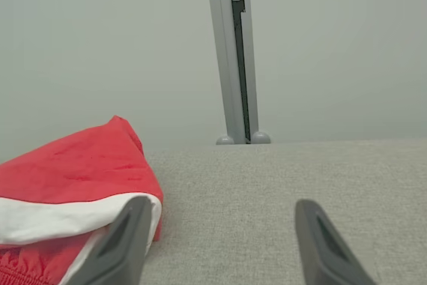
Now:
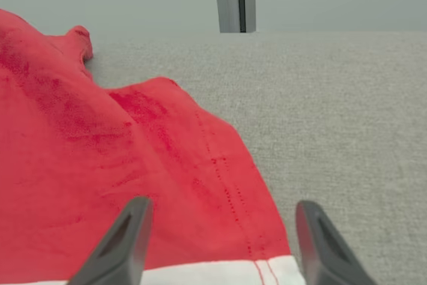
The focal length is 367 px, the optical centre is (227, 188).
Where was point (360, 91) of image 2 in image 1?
[346, 203]
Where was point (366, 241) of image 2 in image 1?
out of view
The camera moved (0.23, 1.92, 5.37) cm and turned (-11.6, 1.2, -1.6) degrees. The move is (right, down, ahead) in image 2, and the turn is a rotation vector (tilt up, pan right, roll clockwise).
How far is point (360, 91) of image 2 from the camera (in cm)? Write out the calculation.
Match in image 1: (346, 203)
Lens distortion: small
Without the rotation = (346, 203) rotated by (11.6, -1.2, 1.6) degrees = (339, 132)
Shift in y = 132 − 91 = 41 px
Pixels from centre = 132 − 188 = -56 px
Depth = (focal length × move down − pixels from centre × move ahead) / shift = (367 × 1.92 − (-56) × 5.37) / 41 = (704.64 − (-300.72)) / 41 = 1005.36 / 41 = 24.5 cm
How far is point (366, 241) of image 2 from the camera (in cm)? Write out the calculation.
Match in image 1: out of view, so can't triangulate
Estimated depth ≈ 15.4 cm
